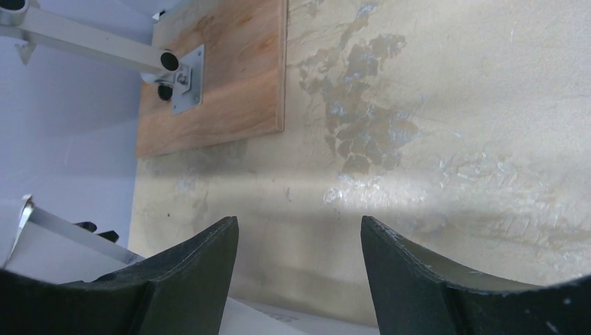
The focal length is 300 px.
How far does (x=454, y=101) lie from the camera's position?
0.236 m

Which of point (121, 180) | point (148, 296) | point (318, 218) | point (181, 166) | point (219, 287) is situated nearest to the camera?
point (148, 296)

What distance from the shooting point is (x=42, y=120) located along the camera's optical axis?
566 mm

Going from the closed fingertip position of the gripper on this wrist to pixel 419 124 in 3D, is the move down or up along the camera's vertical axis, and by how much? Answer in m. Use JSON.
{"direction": "up", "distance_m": 0.066}

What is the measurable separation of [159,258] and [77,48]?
1.309 feet

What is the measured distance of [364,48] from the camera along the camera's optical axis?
0.972ft

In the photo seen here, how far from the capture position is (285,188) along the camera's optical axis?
0.351 metres

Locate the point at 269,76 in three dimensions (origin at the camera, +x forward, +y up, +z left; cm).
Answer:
(36.8, 11.6, 3.9)

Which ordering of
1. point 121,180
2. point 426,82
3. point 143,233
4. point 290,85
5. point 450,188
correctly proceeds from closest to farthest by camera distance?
point 450,188 → point 426,82 → point 290,85 → point 143,233 → point 121,180

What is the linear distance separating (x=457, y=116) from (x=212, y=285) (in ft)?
0.707

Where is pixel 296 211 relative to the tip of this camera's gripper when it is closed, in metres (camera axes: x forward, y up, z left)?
(0.189, -0.018, 0.003)

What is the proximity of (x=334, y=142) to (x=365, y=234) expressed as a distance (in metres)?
0.186

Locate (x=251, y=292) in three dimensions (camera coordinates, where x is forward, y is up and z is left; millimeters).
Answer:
(374, -149, 61)

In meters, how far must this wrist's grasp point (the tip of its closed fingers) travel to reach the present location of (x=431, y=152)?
0.150

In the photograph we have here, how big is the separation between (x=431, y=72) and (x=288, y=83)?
168mm

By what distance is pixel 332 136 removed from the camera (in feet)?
1.027

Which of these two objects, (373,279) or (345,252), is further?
(345,252)

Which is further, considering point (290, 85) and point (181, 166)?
point (181, 166)

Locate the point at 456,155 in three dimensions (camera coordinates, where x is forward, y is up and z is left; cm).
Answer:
(23.2, 1.2, -11.9)

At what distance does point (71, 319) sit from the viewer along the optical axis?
0.046m

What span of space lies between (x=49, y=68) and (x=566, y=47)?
2.495ft

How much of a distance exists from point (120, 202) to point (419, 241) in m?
0.660

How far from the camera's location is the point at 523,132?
0.205m

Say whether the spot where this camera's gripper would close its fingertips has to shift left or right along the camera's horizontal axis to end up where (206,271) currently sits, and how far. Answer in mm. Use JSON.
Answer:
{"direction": "left", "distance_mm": 29}

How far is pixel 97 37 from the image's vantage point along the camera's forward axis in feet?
1.221

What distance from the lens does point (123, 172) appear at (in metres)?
0.672

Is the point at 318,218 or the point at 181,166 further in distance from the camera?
the point at 181,166
